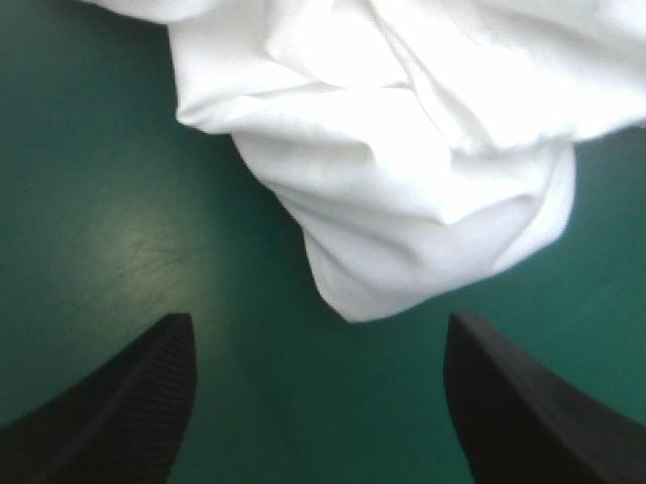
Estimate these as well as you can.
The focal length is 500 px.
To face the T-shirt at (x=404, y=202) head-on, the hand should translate 19 mm right and 33 mm up.
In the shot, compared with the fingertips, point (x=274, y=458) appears lower.
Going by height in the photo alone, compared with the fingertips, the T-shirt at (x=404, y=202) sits higher.
